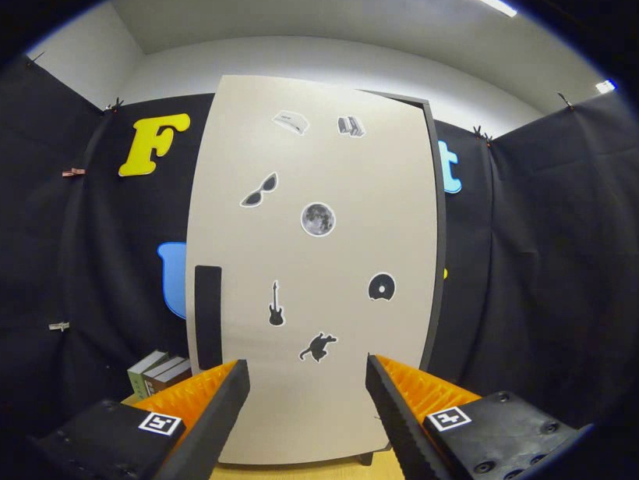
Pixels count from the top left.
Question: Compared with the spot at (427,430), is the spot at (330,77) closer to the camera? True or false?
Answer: false

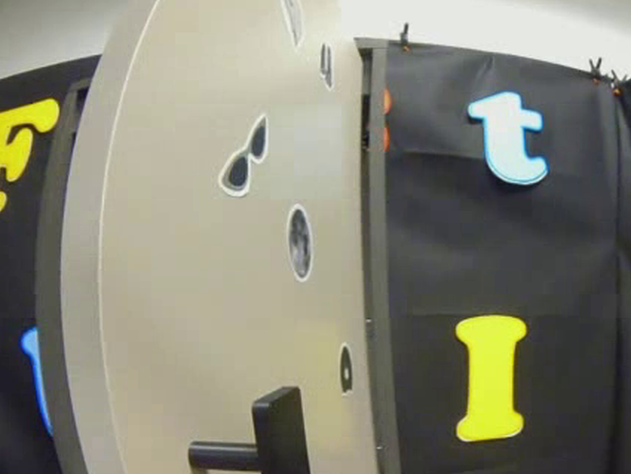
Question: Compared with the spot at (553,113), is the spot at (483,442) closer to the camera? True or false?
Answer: true

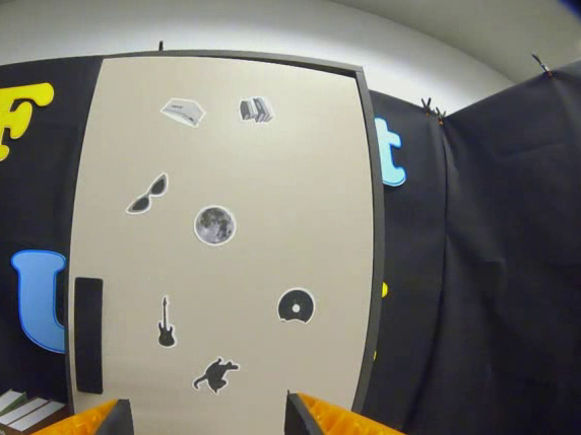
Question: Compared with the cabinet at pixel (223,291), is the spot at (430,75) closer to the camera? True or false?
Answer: false

